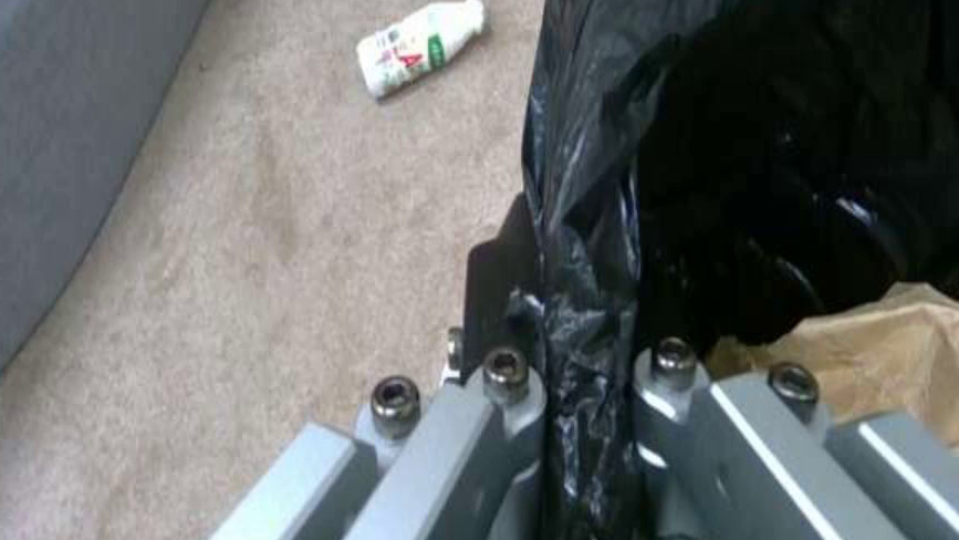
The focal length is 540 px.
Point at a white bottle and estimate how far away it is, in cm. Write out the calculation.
Pixel: (420, 43)
Edges: (363, 72), (483, 10)
Apparent span = sqrt((483 - 363)**2 + (72 - 10)**2) = 135 px
True span ~ 14.5 cm
Distance from the camera = focal length * true span / apparent span = 540 * 14.5 / 135 = 58.0 cm
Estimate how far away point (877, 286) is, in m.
0.245
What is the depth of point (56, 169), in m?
0.534
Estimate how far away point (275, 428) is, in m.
0.470
